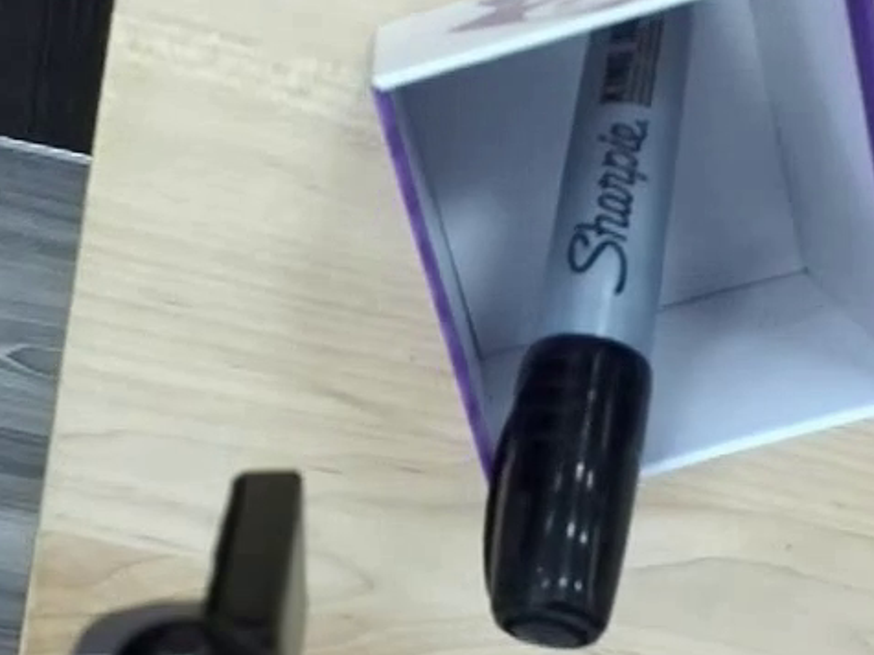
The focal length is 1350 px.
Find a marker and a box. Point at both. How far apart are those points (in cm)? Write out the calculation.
Marker: pixel (578, 414), depth ≈ 22.1 cm
Box: pixel (790, 356), depth ≈ 26.2 cm
Offset in the image plane ≈ 4.7 cm
Depth offset = 26.2 - 22.1 = 4.1 cm
Distance = sqrt(offset in the image plane^2 + depth offset^2) = sqrt(4.7^2 + 4.1^2) = 6.2 cm
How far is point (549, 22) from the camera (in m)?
0.217
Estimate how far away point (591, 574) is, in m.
0.210
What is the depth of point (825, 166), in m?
0.261
